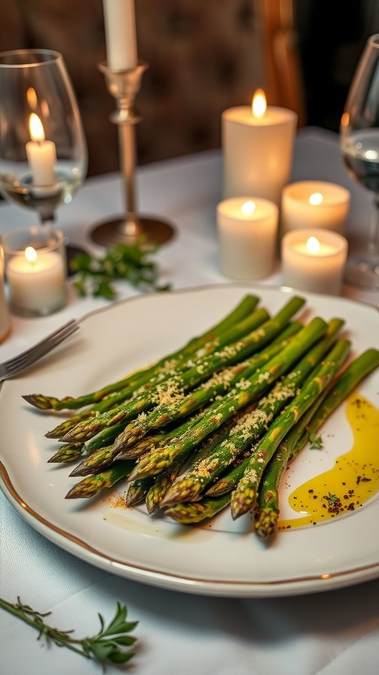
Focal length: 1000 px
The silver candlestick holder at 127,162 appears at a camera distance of 90 centimetres.
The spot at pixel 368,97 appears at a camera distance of 82 centimetres.
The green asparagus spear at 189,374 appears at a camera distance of 68 centimetres.
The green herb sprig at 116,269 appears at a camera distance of 84 centimetres.
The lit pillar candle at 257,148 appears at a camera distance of 87 centimetres.
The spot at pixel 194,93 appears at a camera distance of 123 centimetres.
